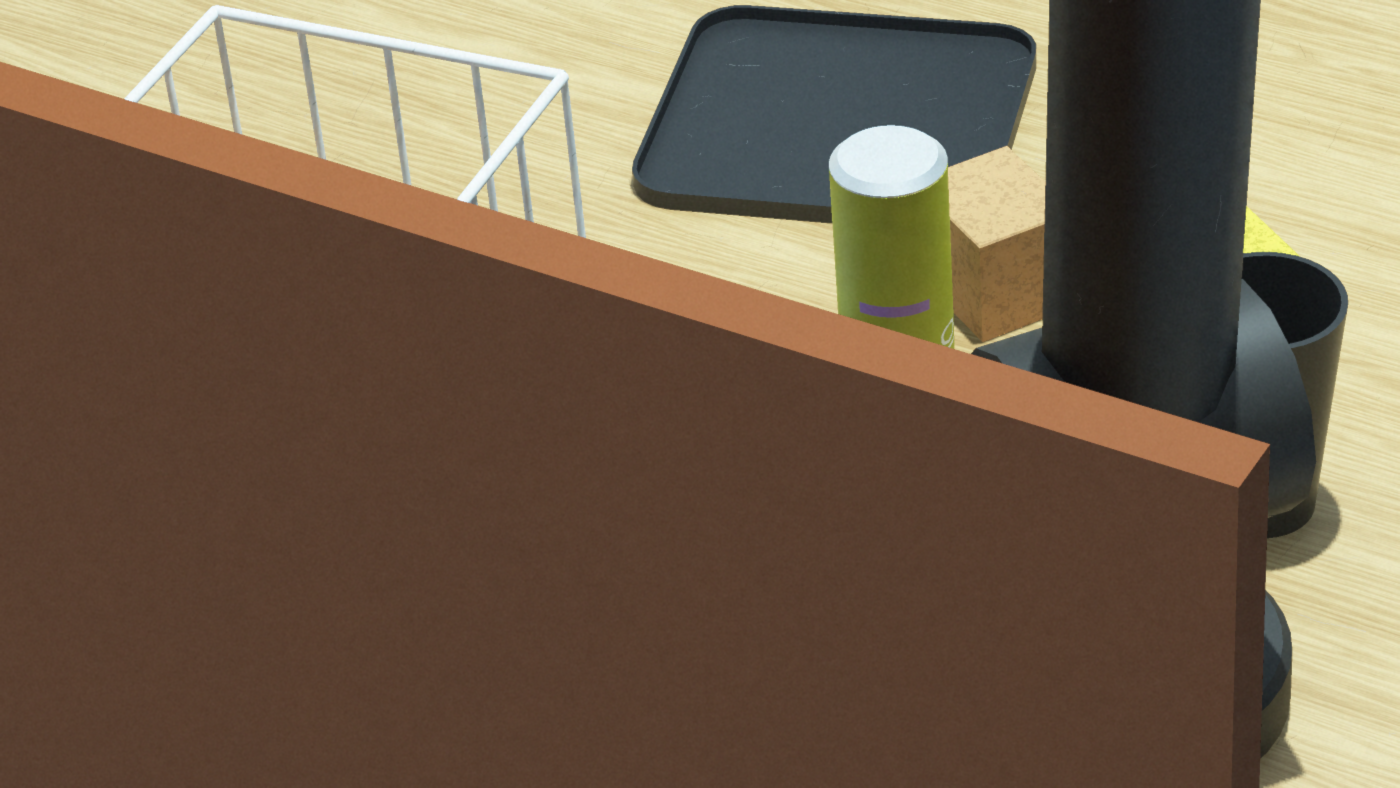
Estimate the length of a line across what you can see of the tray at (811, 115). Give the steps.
Real span: about 19.0 cm
Opposite edges: (658, 104), (1017, 130)
Span in pixels = sqrt((1017 - 658)^2 + (130 - 104)^2) = 360 px
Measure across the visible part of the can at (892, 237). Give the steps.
Real span: about 5.2 cm
Opposite edges: (833, 240), (950, 236)
Span in pixels = sqrt((950 - 833)^2 + (240 - 236)^2) = 117 px
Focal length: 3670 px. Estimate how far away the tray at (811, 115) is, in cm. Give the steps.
Depth = focal length * real span / span in pixels = 3670 * 19.0 / 360 = 193.7 cm
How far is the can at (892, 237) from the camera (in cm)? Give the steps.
Depth = focal length * real span / span in pixels = 3670 * 5.2 / 117 = 163.1 cm
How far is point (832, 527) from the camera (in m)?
1.061
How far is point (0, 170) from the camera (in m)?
1.173
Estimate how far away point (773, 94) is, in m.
1.913
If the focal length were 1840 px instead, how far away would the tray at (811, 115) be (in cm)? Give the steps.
Depth = focal length * real span / span in pixels = 1840 * 19.0 / 360 = 97.1 cm
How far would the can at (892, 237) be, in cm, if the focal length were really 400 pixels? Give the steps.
Depth = focal length * real span / span in pixels = 400 * 5.2 / 117 = 17.8 cm
